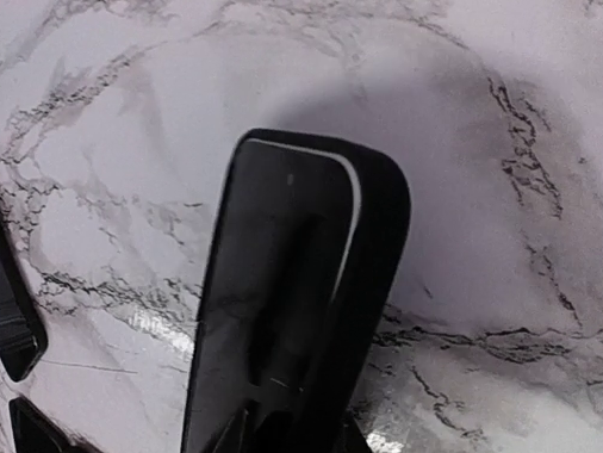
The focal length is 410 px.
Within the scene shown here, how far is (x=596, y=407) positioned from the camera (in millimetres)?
94

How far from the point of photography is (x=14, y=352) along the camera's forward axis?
0.682ft

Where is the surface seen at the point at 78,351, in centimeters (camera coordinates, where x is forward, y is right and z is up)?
(18.7, -11.6, -6.5)

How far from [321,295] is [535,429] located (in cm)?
8.7

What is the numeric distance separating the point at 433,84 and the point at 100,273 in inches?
6.18

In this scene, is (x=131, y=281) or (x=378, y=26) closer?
(x=378, y=26)

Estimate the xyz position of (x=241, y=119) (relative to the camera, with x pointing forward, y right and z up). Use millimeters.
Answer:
(136, -20, 36)

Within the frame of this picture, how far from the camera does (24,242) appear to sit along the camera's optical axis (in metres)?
0.202

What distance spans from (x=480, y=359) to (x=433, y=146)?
0.064 meters

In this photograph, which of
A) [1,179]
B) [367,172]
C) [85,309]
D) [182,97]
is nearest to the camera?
[367,172]

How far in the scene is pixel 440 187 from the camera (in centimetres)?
11.2

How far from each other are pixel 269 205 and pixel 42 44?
0.195 metres

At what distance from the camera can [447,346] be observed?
114 millimetres

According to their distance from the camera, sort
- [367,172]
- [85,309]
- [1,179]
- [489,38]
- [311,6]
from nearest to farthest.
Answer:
[367,172], [489,38], [311,6], [85,309], [1,179]

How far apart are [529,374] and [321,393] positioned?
0.221ft

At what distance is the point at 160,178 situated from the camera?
153 mm

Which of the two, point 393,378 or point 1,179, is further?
point 1,179

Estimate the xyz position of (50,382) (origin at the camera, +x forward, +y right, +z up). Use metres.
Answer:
(0.204, -0.151, -0.094)

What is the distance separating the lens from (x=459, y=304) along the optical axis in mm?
112

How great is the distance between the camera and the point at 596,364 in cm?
9.5

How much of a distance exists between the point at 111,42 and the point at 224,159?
89mm

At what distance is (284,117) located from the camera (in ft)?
0.426

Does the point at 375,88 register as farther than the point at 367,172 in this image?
Yes
